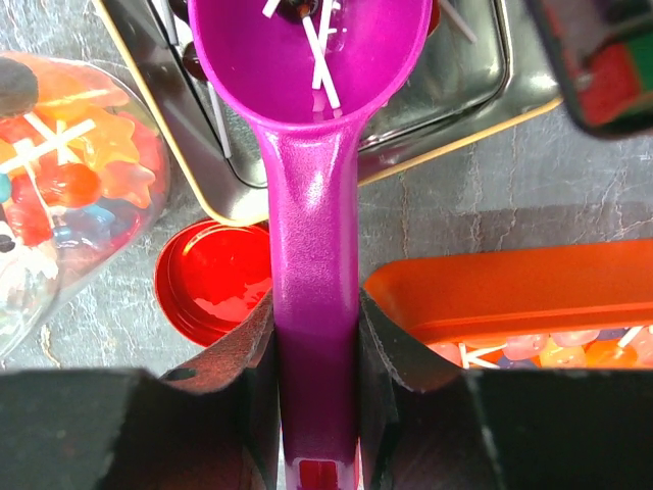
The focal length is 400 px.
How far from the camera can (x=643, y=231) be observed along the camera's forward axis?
179 mm

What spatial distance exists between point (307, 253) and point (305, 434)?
0.05 metres

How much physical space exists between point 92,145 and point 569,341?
0.21 metres

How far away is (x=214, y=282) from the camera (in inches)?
7.23

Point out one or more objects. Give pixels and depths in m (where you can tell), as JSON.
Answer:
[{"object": "clear jar", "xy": [61, 184]}, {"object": "round red lid", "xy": [209, 281], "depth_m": 0.183}, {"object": "orange tray", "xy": [510, 296], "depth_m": 0.152}, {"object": "purple scoop", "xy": [314, 204], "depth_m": 0.100}]

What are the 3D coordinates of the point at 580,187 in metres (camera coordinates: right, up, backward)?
(0.110, 0.025, -0.171)

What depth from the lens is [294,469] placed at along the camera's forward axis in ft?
0.38

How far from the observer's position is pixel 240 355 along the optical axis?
0.09 m

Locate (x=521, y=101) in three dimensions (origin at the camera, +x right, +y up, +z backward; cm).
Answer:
(7.5, 5.5, -15.1)

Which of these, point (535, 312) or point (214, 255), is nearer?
point (535, 312)

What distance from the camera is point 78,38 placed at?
0.15m

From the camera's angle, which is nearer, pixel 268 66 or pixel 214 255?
pixel 268 66

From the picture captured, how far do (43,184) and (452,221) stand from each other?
15.2 centimetres

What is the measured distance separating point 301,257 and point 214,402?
0.06 meters

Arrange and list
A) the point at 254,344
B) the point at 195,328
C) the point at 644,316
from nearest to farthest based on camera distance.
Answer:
the point at 254,344
the point at 644,316
the point at 195,328

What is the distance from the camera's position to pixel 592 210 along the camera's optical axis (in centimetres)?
17.5

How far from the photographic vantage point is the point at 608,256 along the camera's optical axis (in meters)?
0.17

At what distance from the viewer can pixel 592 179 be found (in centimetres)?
17.0
